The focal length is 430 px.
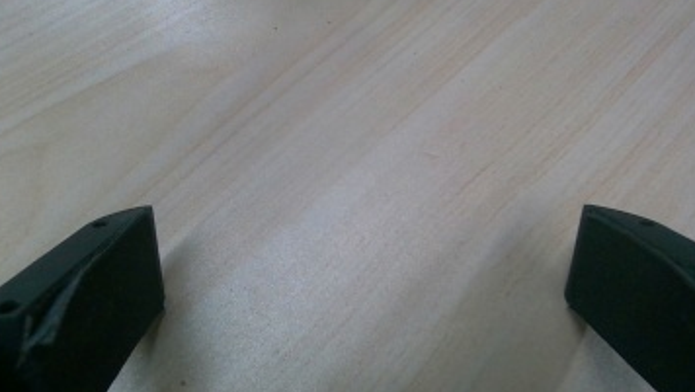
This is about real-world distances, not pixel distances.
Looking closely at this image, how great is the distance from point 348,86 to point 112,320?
0.319ft

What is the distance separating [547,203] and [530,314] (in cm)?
3.3

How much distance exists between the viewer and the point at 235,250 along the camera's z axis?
11.6cm

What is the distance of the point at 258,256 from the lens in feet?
0.380

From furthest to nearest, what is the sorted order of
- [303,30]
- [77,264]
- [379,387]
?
[303,30], [379,387], [77,264]

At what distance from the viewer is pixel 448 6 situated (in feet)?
0.516

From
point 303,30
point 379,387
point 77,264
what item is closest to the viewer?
point 77,264

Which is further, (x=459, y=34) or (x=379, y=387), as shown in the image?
(x=459, y=34)

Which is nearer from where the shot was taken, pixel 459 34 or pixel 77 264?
pixel 77 264

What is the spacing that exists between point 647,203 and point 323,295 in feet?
0.318

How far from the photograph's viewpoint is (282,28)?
15.0cm

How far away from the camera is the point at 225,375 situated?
0.340 feet

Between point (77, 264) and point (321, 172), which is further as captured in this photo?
point (321, 172)

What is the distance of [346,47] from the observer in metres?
0.147

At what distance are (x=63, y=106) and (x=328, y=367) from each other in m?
0.116

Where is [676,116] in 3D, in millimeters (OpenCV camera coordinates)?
(103, -25, 139)

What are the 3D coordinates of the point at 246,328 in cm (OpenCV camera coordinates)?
(-2.6, 3.4, 10.9)

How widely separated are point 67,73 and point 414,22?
122 millimetres

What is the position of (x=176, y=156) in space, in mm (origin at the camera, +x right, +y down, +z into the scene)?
(-51, -12, 125)

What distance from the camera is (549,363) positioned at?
11.0 centimetres

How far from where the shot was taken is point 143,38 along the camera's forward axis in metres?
0.146

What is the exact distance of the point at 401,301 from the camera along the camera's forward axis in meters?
0.113
